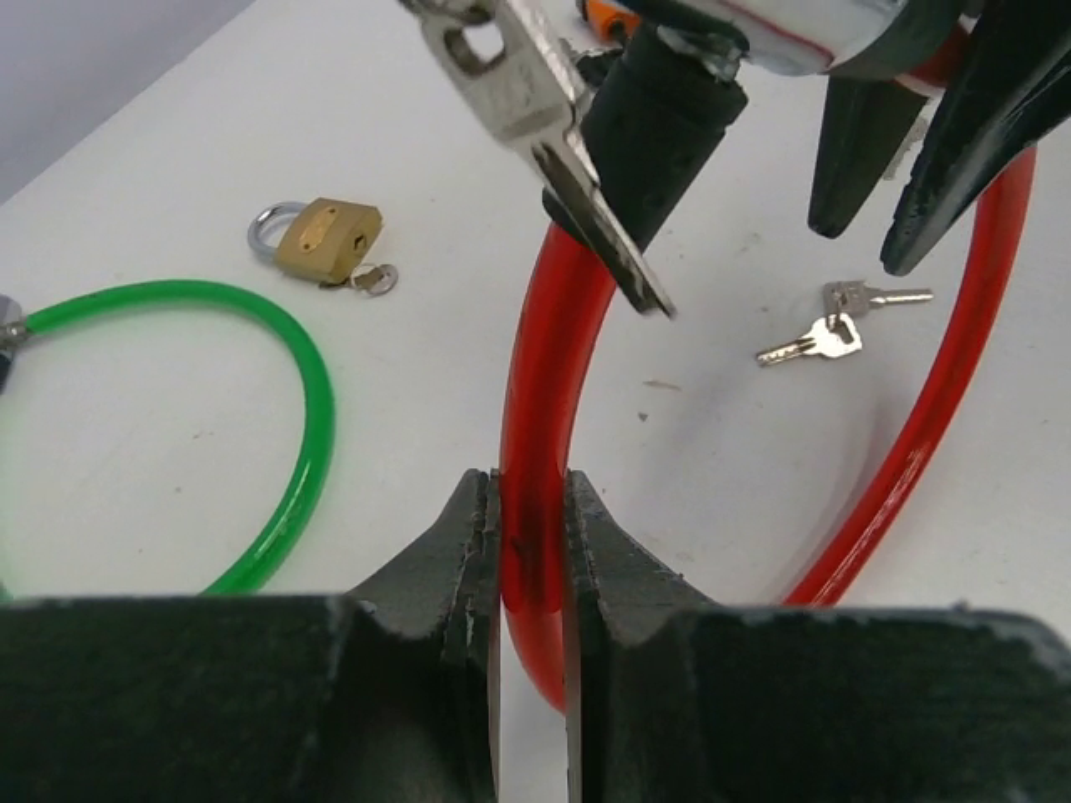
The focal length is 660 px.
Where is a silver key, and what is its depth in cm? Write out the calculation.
Position in the image: (834, 338)
Edges: (756, 356), (857, 331)
Apparent span = √((857 - 756)² + (356 - 331)²) = 104 px
Real span ≈ 4.2 cm
Distance = focal length × real span / apparent span = 660 × 4.2 / 104 = 26.7 cm
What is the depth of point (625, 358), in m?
0.283
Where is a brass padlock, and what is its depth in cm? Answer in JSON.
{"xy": [328, 235], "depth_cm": 33.7}
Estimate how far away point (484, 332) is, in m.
0.306
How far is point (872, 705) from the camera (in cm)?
3.0
